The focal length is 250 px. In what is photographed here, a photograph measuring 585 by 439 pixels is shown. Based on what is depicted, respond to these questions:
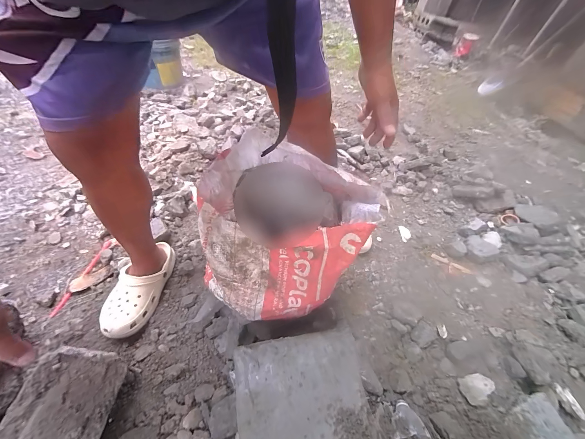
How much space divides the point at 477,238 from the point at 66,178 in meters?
1.652

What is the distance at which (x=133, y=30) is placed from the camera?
0.366 metres

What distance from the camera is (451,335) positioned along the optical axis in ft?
2.287

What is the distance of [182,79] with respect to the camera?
173.9cm

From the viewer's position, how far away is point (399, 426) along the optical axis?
1.765 ft

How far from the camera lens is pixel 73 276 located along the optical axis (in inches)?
29.95

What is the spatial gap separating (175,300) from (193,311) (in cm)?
7.6

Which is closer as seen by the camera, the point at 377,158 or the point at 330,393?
the point at 330,393

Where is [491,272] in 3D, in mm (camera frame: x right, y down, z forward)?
(691, 183, 863)

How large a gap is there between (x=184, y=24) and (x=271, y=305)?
1.599 ft

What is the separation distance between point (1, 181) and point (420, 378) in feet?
5.252

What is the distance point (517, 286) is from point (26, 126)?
220.6cm

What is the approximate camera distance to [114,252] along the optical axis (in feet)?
2.708

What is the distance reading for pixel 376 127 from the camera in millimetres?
518

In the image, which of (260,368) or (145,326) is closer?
(260,368)

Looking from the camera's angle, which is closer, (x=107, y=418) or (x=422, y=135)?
(x=107, y=418)

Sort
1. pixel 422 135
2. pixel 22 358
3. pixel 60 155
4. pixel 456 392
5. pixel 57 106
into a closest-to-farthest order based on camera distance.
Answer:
pixel 22 358 < pixel 57 106 < pixel 60 155 < pixel 456 392 < pixel 422 135

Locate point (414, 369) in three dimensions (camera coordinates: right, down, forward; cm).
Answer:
(32.6, 39.9, 66.4)

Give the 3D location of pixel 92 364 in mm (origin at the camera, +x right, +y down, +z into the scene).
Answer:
(-397, 289, 495)

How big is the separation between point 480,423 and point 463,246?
549 mm

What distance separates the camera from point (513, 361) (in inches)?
26.42

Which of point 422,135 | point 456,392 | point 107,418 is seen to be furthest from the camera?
point 422,135

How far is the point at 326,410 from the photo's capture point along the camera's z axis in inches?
16.06
